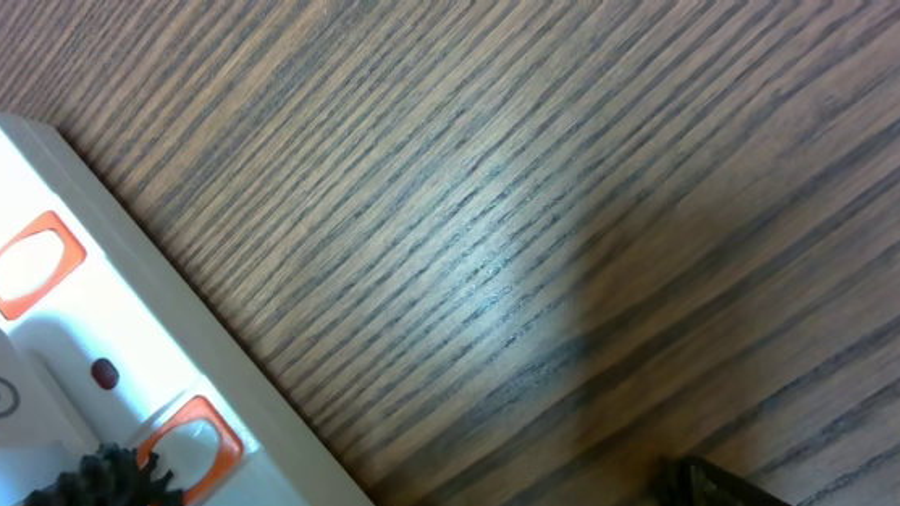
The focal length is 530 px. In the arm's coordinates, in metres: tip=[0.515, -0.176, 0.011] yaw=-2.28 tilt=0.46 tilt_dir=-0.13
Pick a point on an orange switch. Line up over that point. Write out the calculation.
Orange switch: pixel (194, 440)
Spot straight below the gripper: (440, 445)
Error right in the image ≈ -0.045 m
Error up in the image ≈ 0.003 m
Image right, in the arm's axes = (cos(yaw), sin(yaw)) = (cos(-2.28), sin(-2.28)) = (-0.651, -0.759)
Image up, in the arm's axes = (-sin(yaw), cos(yaw)) = (0.759, -0.651)
Move = error right · image right + error up · image up = -0.045 · (-0.651, -0.759) + 0.003 · (0.759, -0.651) = (0.032, 0.032) m
New position = tip + move = (0.515, -0.176) + (0.032, 0.032) = (0.547, -0.144) m
Distance to move = √(0.032² + 0.032²) = 0.045 m
Lined up before moving (within 0.02 m)? 0.045 ≥ 0.02, so no
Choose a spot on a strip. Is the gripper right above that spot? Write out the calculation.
Strip: pixel (277, 469)
Spot straight below the gripper: (440, 445)
Error right in the image ≈ -0.029 m
Error up in the image ≈ -0.002 m
Image right, in the arm's axes = (cos(yaw), sin(yaw)) = (cos(-2.28), sin(-2.28)) = (-0.651, -0.759)
Image up, in the arm's axes = (-sin(yaw), cos(yaw)) = (0.759, -0.651)
Move = error right · image right + error up · image up = -0.029 · (-0.651, -0.759) + (-0.002) · (0.759, -0.651) = (0.017, 0.023) m
New position = tip + move = (0.515, -0.176) + (0.017, 0.023) = (0.532, -0.153) m
Distance to move = √(0.017² + 0.023²) = 0.029 m
Lined up (within 0.02 m)? 0.029 ≥ 0.02, so no
